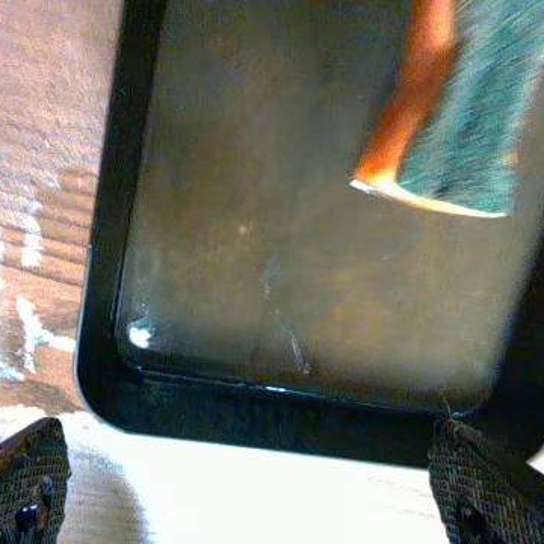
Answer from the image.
Prompt: Side offset from my fingertips to the orange-and-green sponge at (x=458, y=105) (centimetres)? Reply in plain English.
Response: Should be 7.2 centimetres right.

Prompt: In this image, how far are the gripper's fingertips from the smaller rectangular black tray at (x=262, y=408) (centimetres)? Reply in plain English.
Response: Estimated at 11.1 centimetres.

Prompt: What vertical jog, in the end effector's frame, puts the fingertips in line with the orange-and-green sponge at (x=458, y=105) (centimetres)? Reply in plain English.
Response: Moving 5.0 centimetres up aligns it.

